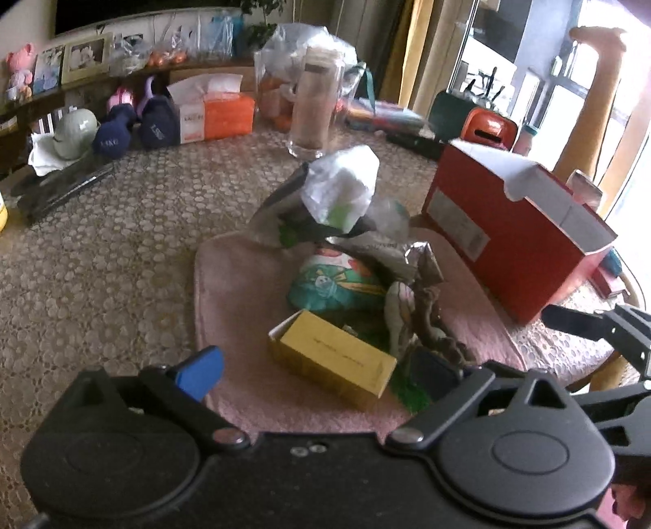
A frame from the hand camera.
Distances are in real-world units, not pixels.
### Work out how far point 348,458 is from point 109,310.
Roughly 23.4 cm

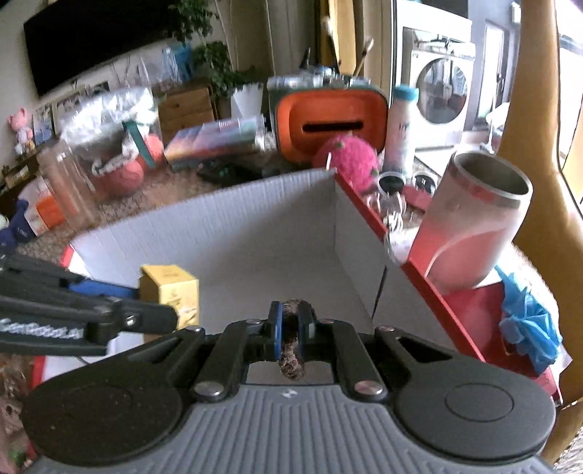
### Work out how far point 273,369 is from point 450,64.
Roughly 196.4 cm

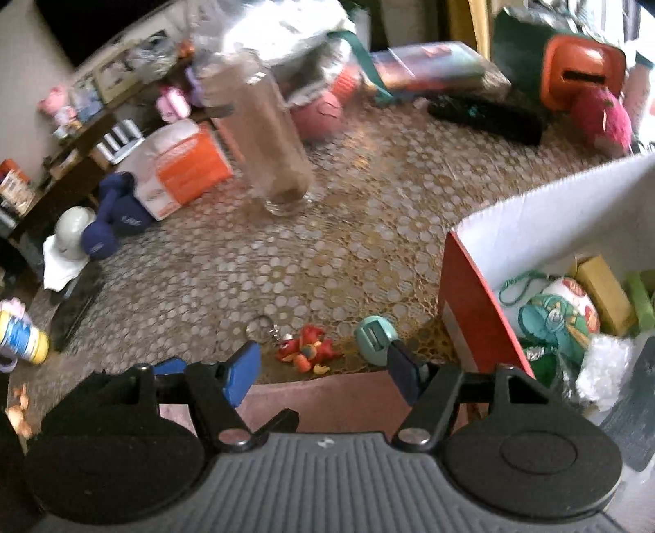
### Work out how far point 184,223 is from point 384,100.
Roughly 33.6 cm

